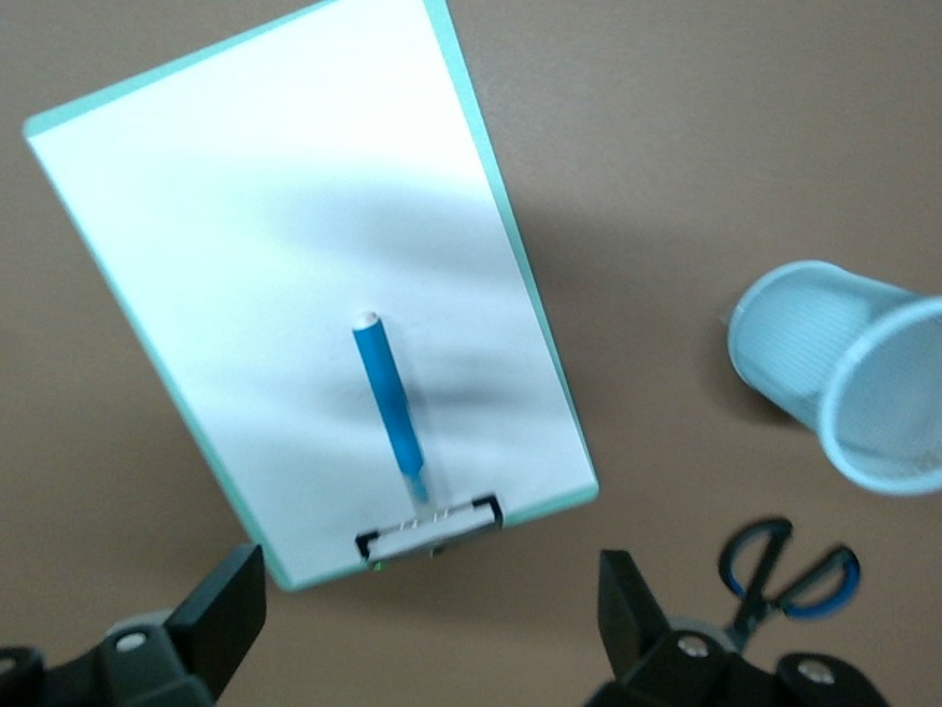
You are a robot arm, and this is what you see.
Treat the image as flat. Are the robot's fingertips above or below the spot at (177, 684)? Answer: above
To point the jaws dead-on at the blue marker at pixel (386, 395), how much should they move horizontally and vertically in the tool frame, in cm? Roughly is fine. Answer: left: 4 / up: 2
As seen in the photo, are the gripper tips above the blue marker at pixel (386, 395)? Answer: no
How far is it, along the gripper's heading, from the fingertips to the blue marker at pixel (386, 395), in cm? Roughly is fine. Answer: 17
